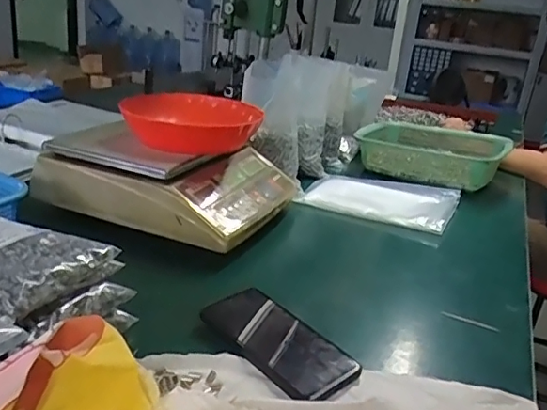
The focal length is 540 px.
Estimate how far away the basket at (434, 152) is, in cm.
112.7
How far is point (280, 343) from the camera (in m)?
0.523
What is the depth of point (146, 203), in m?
0.786
